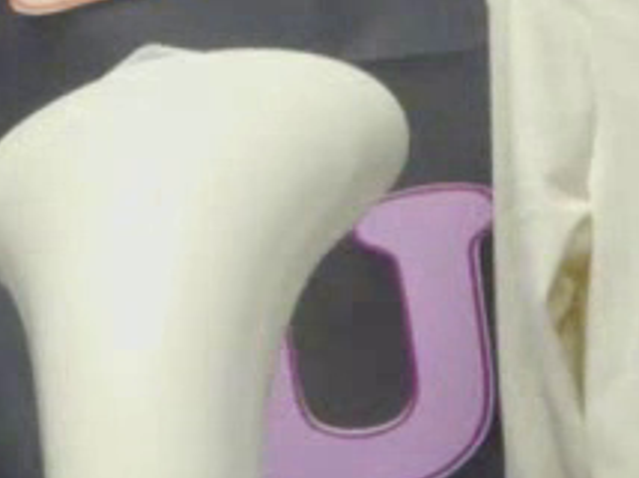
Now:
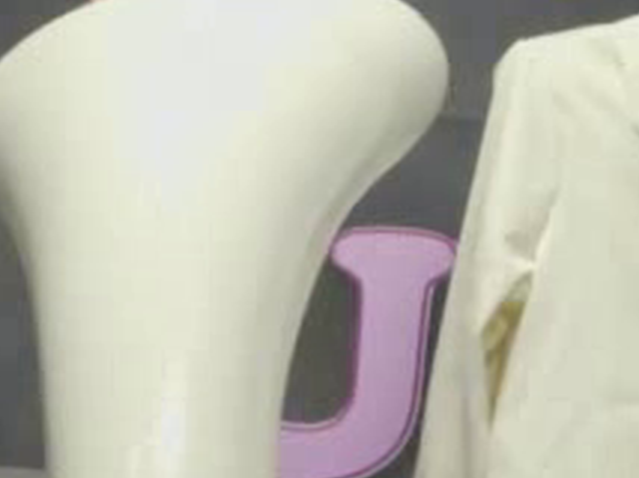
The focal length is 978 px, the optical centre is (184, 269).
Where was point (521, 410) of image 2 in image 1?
[615, 384]
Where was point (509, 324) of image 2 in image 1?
[576, 282]
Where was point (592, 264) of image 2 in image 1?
out of view
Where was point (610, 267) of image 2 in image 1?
out of view
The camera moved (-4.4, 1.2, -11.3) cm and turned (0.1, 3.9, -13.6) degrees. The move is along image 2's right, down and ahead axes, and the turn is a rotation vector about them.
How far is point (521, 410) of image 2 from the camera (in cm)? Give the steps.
Same point in image 1: (615, 384)
Lens distortion: too large to triangulate
Depth by eye ≈ 57.2 cm
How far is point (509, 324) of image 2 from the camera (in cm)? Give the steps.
Same point in image 1: (576, 282)
Lens distortion: too large to triangulate
Depth by eye ≈ 59.0 cm
